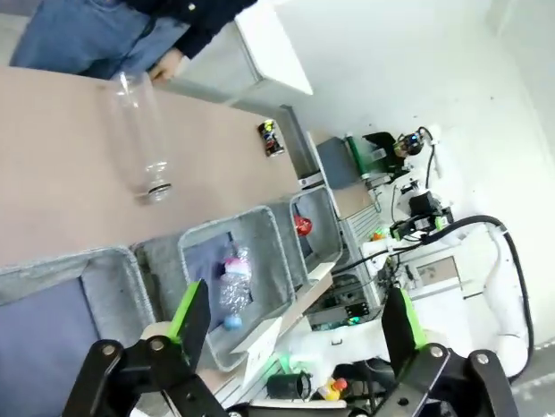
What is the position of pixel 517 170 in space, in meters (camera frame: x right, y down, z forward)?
(2.247, -0.390, 2.442)

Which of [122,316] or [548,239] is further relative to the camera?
[548,239]

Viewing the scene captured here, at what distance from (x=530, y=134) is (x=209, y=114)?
2995 millimetres

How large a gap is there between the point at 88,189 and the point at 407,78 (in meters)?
3.08

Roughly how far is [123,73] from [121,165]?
26.3 cm

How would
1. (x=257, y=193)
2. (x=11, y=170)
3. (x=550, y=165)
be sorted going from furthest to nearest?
(x=550, y=165)
(x=257, y=193)
(x=11, y=170)

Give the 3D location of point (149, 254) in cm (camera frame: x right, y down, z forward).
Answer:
(-20.3, 7.1, 48.2)

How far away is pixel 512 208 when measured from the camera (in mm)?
2483

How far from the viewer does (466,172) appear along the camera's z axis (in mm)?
2680

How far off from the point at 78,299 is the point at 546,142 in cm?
350.2

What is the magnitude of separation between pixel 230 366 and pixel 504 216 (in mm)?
3027

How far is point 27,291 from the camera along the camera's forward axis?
31.6 cm

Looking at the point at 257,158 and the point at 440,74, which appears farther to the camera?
the point at 440,74

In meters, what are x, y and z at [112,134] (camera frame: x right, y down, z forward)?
(-0.325, -0.148, 0.569)

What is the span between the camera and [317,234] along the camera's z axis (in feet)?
3.61

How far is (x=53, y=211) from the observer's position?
40.8 centimetres

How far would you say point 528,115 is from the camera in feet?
7.64

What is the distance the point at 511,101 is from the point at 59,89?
335.3 cm

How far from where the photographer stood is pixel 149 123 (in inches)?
26.56

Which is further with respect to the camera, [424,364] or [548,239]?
[548,239]

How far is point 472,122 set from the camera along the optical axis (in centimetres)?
260.0

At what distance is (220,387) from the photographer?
54.2 cm

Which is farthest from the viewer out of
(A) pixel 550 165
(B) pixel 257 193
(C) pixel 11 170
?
(A) pixel 550 165
